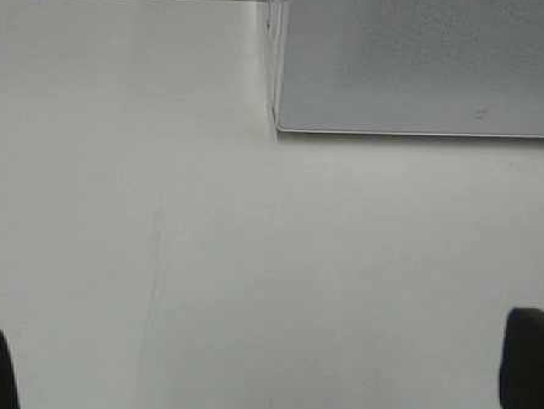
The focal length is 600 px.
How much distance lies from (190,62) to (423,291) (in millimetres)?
334

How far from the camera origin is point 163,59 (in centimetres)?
61.7

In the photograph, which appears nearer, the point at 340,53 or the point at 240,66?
the point at 340,53

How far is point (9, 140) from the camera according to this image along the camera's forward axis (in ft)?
1.72

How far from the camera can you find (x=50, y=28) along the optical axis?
2.115 ft

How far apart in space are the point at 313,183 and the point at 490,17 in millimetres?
180

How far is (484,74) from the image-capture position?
1.595ft

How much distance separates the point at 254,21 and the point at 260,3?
40 millimetres

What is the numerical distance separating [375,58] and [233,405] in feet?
0.90

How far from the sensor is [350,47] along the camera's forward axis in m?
0.46

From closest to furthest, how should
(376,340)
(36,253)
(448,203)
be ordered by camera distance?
1. (376,340)
2. (36,253)
3. (448,203)

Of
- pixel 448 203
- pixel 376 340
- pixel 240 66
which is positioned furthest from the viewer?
pixel 240 66

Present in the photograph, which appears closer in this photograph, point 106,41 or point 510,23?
point 510,23

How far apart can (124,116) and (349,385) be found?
12.51 inches

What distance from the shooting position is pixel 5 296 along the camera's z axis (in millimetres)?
416

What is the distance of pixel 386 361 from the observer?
0.40 meters

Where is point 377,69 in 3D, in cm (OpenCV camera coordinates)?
(8.2, -10.5, 47.7)

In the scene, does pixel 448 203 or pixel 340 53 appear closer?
pixel 340 53

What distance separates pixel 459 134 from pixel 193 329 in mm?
290

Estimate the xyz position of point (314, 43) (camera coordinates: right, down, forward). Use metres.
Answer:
(0.032, -0.120, 0.457)

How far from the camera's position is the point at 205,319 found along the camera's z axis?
0.41 metres

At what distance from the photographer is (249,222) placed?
0.47 meters

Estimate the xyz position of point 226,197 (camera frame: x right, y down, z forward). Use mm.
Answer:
(-37, -6, 491)
